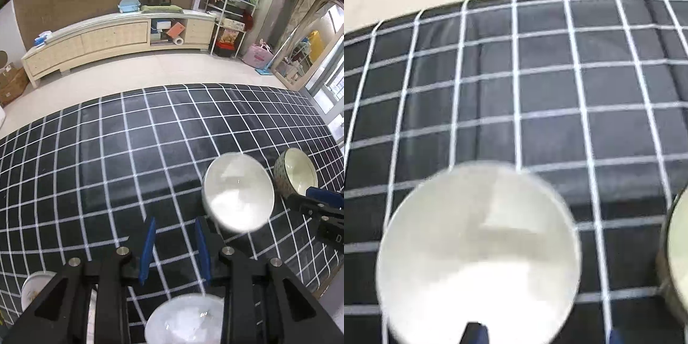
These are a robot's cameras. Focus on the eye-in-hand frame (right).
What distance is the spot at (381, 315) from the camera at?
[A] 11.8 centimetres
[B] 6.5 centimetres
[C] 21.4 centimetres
[C]
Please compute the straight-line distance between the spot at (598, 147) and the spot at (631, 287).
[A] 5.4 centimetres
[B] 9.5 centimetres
[B]
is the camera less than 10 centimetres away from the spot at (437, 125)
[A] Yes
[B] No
[B]
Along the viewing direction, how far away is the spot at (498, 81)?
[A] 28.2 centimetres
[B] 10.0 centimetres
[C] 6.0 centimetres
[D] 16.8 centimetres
[A]
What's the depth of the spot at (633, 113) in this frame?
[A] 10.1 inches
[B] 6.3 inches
[A]
